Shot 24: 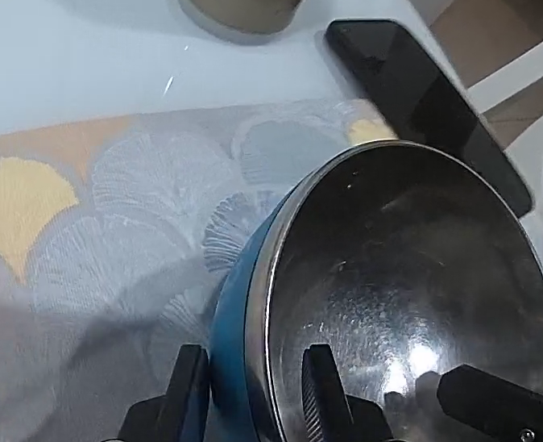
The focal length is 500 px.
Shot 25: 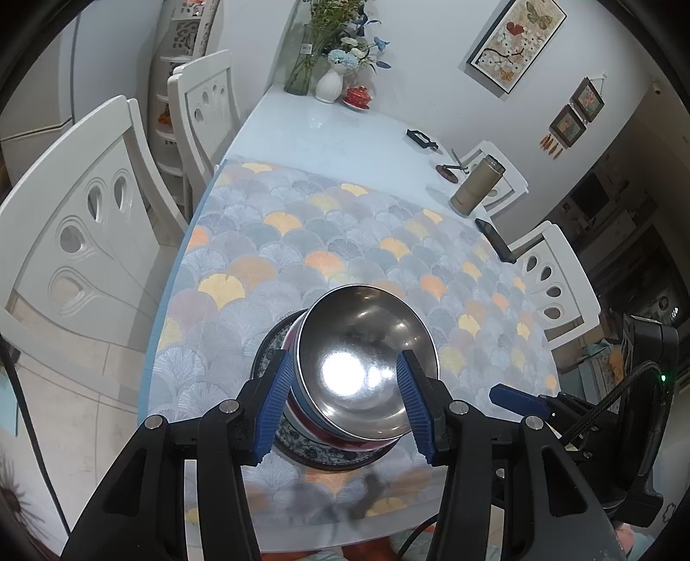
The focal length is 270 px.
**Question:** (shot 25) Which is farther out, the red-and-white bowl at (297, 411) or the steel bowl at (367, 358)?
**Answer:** the steel bowl

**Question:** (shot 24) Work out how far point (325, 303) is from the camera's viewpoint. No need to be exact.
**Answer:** 6 inches

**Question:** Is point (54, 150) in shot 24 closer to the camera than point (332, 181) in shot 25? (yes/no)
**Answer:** yes

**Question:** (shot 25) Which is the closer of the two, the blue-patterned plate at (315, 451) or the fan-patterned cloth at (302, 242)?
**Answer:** the blue-patterned plate

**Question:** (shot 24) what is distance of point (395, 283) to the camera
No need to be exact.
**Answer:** 6 inches

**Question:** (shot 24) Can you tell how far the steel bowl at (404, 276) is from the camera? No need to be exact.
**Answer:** 6 inches

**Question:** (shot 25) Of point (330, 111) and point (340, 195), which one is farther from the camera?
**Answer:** point (330, 111)

